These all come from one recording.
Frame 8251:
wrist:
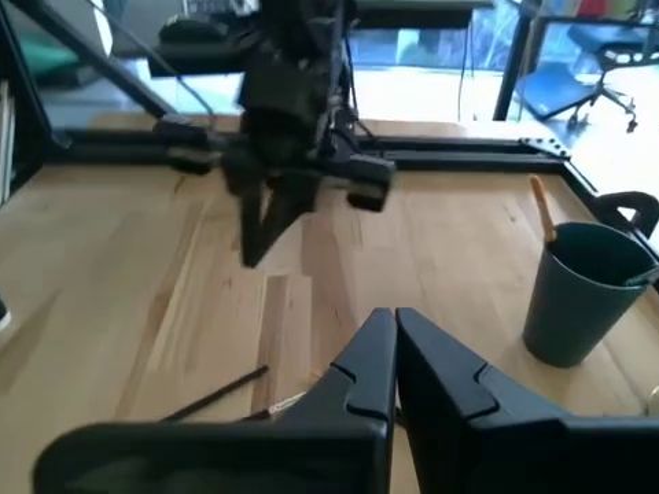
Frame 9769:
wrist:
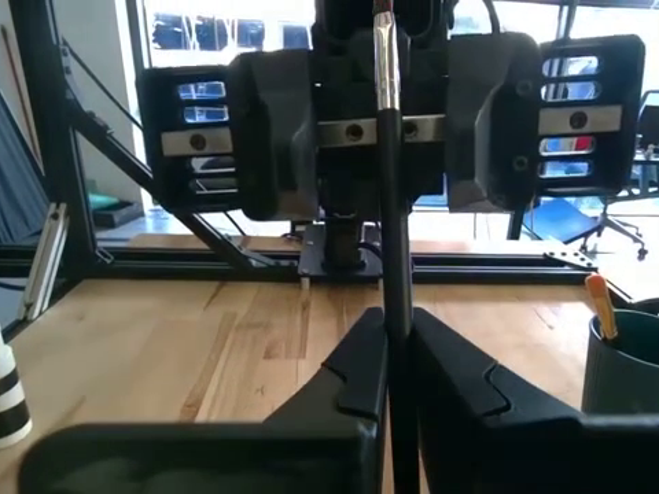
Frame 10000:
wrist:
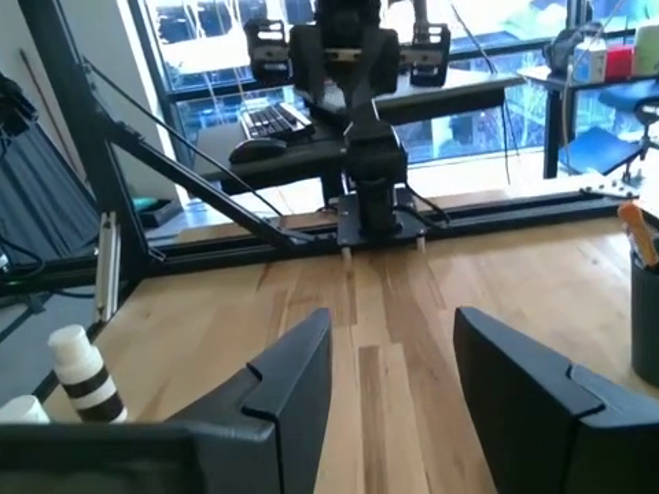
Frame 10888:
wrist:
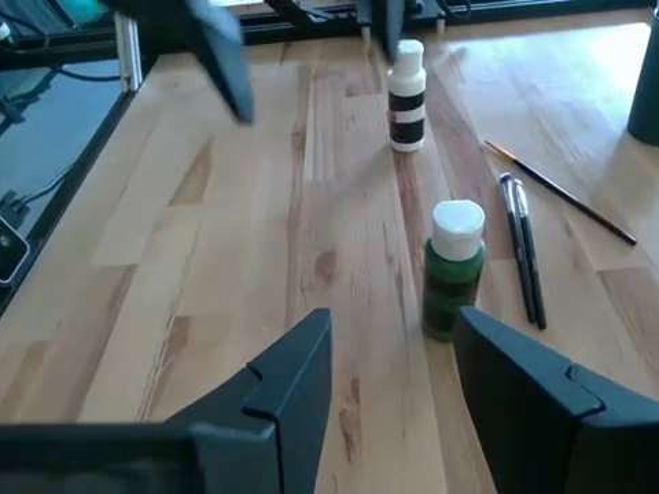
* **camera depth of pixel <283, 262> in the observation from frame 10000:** 65.5 centimeters
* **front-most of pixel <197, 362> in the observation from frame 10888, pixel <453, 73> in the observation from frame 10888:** Pixel <197, 362> in the observation from frame 10888
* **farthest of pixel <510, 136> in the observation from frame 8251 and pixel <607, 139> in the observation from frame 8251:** Pixel <607, 139> in the observation from frame 8251
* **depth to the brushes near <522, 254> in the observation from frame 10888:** 32.5 centimeters
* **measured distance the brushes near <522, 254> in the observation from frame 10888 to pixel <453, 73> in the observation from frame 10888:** 30.5 centimeters
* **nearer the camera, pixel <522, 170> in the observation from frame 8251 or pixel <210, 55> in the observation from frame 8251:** Pixel <522, 170> in the observation from frame 8251
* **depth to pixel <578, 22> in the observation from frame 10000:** 312.9 centimeters
